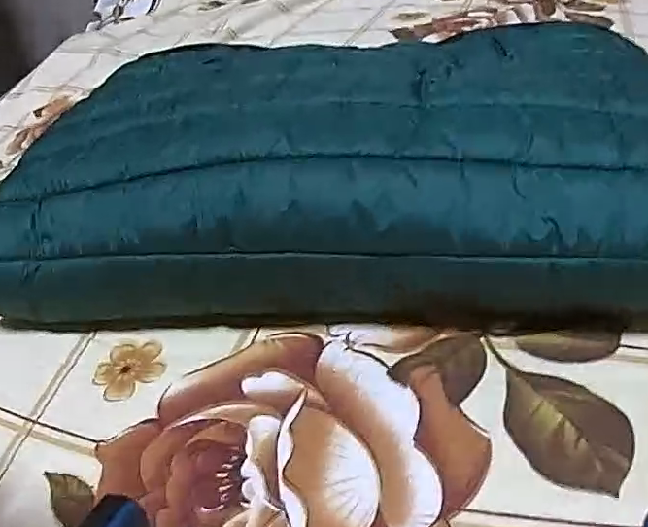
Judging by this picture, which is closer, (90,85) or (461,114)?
(461,114)

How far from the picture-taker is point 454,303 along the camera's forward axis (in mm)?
275

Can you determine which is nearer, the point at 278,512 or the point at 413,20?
the point at 278,512

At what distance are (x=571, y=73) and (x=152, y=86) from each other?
287 mm

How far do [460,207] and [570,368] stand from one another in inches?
3.62

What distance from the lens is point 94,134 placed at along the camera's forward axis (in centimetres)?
37.1

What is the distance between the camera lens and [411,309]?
287 millimetres

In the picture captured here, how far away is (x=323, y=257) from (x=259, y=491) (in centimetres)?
11.0

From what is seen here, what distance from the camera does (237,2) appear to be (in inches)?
36.46

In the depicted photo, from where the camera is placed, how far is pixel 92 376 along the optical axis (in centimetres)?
31.7

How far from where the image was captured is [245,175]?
0.939ft

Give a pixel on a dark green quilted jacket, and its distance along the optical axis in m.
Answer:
(359, 183), 0.267 m

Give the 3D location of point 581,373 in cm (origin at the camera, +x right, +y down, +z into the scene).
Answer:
(11.9, 5.0, 25.3)

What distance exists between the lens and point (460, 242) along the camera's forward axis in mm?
255

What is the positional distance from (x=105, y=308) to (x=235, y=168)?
0.378 feet

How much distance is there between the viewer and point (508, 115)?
27.9 cm

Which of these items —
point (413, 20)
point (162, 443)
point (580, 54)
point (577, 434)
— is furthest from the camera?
point (413, 20)

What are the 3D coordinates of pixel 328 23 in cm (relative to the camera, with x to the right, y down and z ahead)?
(0.0, -30.6, 71.5)
